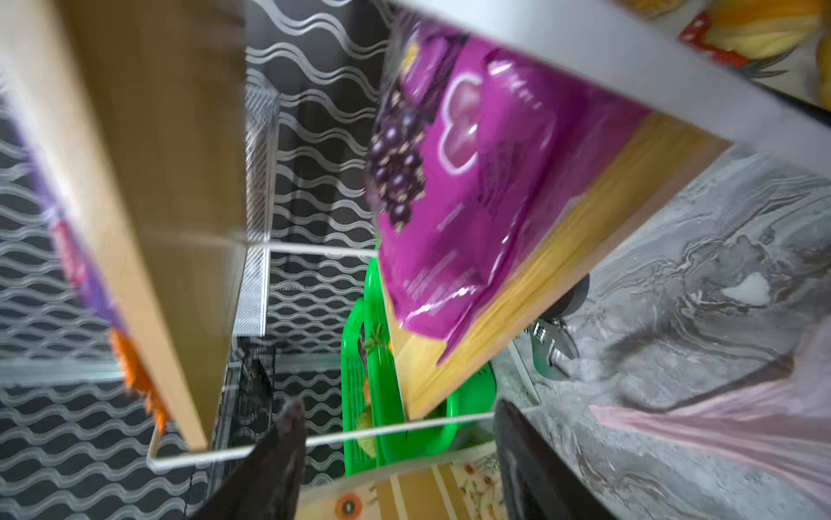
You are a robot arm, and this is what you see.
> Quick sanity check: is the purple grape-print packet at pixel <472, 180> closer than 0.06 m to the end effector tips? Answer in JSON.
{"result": false}
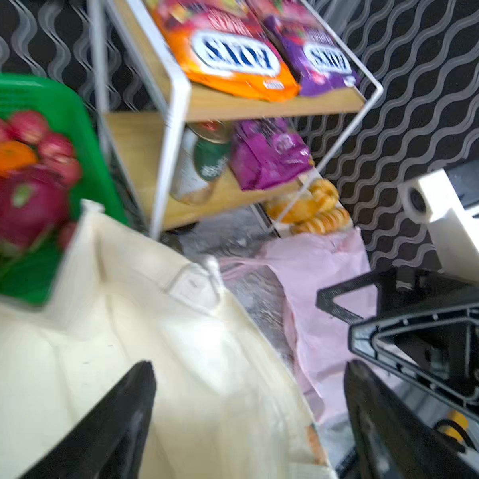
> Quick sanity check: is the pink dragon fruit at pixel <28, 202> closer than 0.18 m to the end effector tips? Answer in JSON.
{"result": false}
